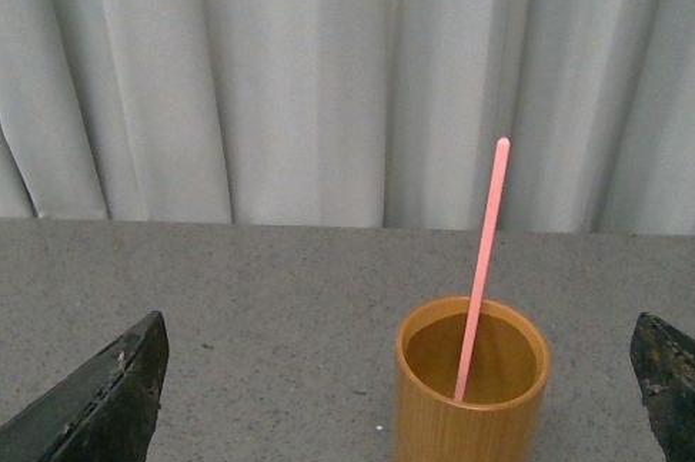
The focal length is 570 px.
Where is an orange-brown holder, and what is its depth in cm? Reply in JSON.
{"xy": [470, 412], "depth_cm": 27.1}
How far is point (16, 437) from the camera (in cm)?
6.9
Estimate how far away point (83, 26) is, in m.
0.546
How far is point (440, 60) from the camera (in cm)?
55.6
